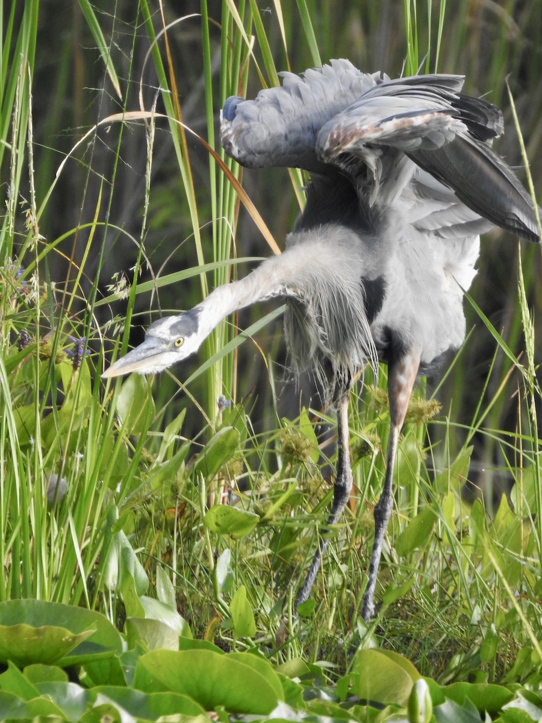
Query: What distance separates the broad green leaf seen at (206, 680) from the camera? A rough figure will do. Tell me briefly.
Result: It's 6 feet away.
